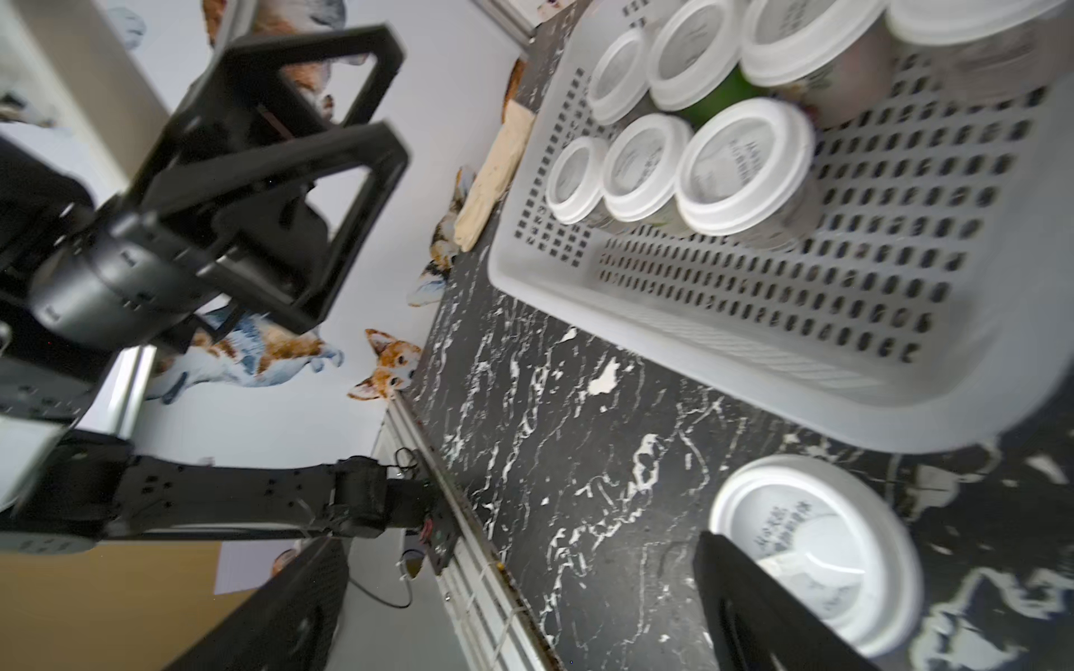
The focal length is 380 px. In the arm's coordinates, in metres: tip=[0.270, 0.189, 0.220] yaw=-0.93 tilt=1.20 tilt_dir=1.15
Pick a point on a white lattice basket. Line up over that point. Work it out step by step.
White lattice basket: pixel (896, 334)
Spot straight below the gripper: (809, 557)
Gap right in the image ≈ 0.074 m
Gap up in the image ≈ 0.099 m
Image right, in the arm's axes = (cos(yaw), sin(yaw)) = (cos(-0.93), sin(-0.93)) = (0.598, -0.802)
Image up, in the arm's axes = (-sin(yaw), cos(yaw)) = (0.802, 0.598)
Move = gap right × image right + gap up × image up = 0.074 × (0.598, -0.802) + 0.099 × (0.802, 0.598) = (0.124, 0.000) m
New position = tip + move = (0.270, 0.189) + (0.124, 0.000) = (0.394, 0.189) m
Length of the move = √(0.124² + 0.000²) = 0.124 m
Lined up to begin with (within 0.02 m)? 0.124 ≥ 0.02, so no
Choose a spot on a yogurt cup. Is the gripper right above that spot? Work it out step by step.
Yogurt cup: pixel (747, 194)
Spot straight below the gripper: (809, 557)
Gap right in the image ≈ 0.047 m (measured parallel to the ground, though from here the point appears left of the landing spot)
Gap up in the image ≈ 0.162 m
Image right, in the arm's axes = (cos(yaw), sin(yaw)) = (cos(-0.93), sin(-0.93)) = (0.598, -0.802)
Image up, in the arm's axes = (-sin(yaw), cos(yaw)) = (0.802, 0.598)
Move = gap right × image right + gap up × image up = 0.047 × (0.598, -0.802) + 0.162 × (0.802, 0.598) = (0.158, 0.059) m
New position = tip + move = (0.270, 0.189) + (0.158, 0.059) = (0.428, 0.248) m
Length of the move = √(0.158² + 0.059²) = 0.169 m
Lined up (within 0.02 m)? 0.169 ≥ 0.02, so no
